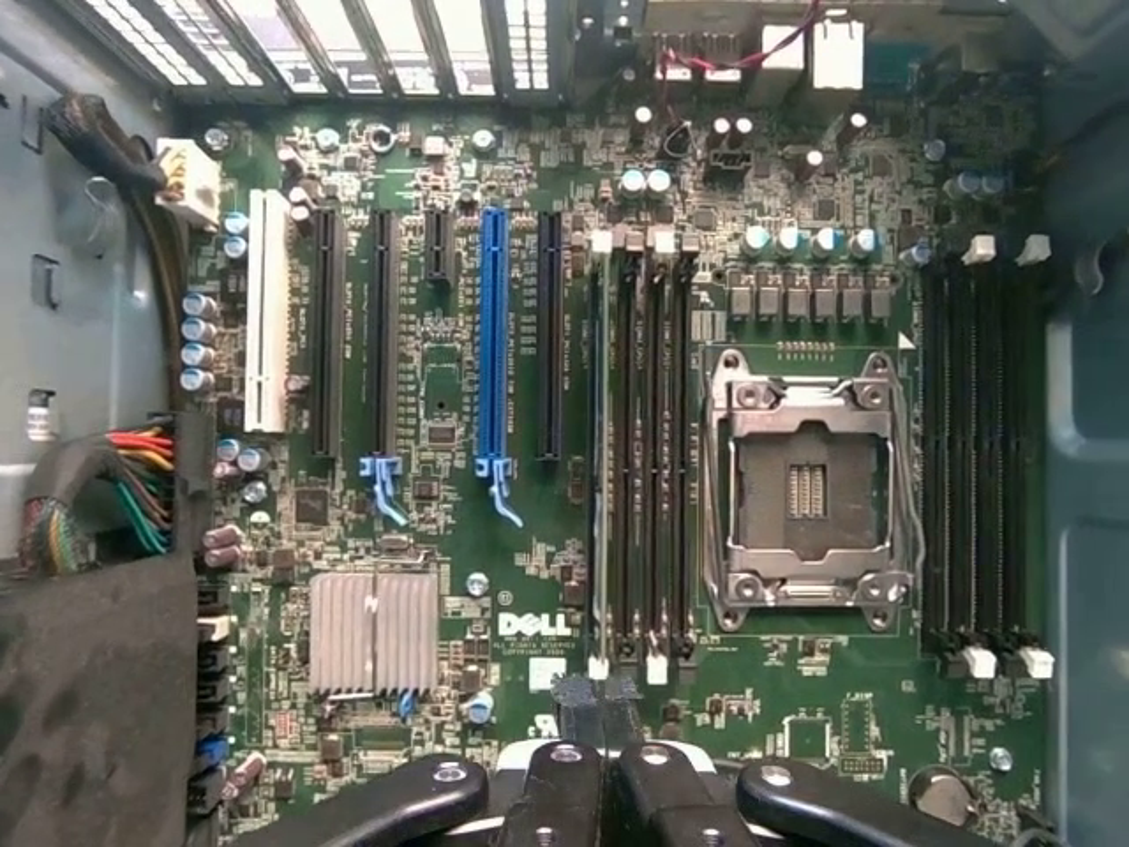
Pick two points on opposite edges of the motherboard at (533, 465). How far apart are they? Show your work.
True span ≈ 30.3 cm
Opposite edges: (215, 470), (1039, 459)
Span in the image = √((1039 − 215)² + (470 − 459)²) = 824 px
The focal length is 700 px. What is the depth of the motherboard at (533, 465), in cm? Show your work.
Depth = focal length × true span ÷ span in the image = 700 × 30.3 ÷ 824 = 25.7 cm
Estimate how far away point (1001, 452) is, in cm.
25.8
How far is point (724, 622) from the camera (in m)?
0.257
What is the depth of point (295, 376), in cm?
24.8
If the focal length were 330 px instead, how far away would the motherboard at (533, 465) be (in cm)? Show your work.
Depth = focal length × true span ÷ span in the image = 330 × 30.3 ÷ 824 = 12.1 cm
